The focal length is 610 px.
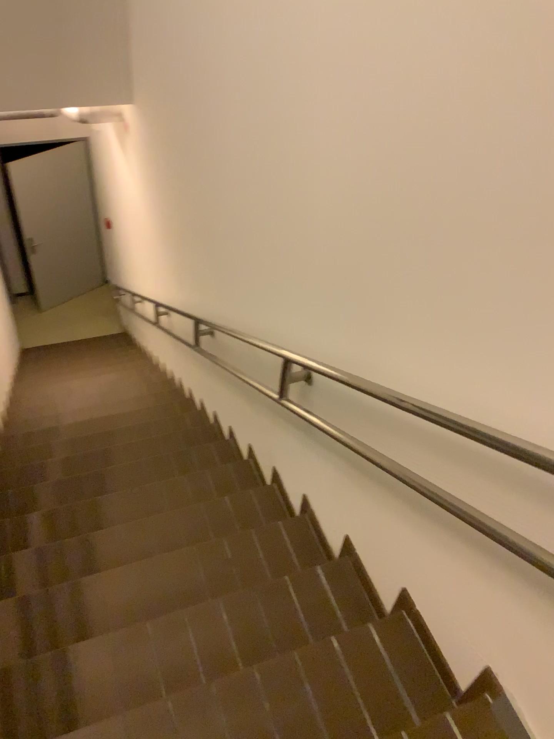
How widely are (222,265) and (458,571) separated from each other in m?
1.67

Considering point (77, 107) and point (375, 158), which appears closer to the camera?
point (375, 158)

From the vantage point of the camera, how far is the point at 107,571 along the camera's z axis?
6.78 feet

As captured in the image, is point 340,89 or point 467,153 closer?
point 467,153

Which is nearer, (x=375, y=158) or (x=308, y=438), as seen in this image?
(x=375, y=158)

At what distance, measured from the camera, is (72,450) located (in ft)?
10.9

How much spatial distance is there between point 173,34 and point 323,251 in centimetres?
156

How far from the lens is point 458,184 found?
1.08m

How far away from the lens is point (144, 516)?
2.45 m

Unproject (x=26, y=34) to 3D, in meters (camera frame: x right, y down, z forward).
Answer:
(-1.41, -1.84, 3.45)

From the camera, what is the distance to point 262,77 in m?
1.82

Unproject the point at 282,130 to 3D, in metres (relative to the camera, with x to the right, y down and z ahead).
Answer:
(0.02, -0.66, 1.75)

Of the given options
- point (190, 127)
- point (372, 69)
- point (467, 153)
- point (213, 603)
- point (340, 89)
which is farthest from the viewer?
point (190, 127)

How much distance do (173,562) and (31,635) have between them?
1.58 feet

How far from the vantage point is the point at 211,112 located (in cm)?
235

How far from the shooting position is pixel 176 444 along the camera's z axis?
10.6 ft

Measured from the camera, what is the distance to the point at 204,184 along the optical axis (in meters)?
2.62

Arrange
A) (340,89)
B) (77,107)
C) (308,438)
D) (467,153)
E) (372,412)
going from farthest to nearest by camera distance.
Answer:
(77,107) → (308,438) → (372,412) → (340,89) → (467,153)

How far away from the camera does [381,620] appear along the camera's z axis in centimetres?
160

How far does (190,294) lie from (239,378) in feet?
2.74

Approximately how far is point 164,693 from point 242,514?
3.00 ft

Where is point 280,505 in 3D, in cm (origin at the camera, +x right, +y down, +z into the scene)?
(2, 56, 238)

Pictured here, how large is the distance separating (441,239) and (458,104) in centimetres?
24
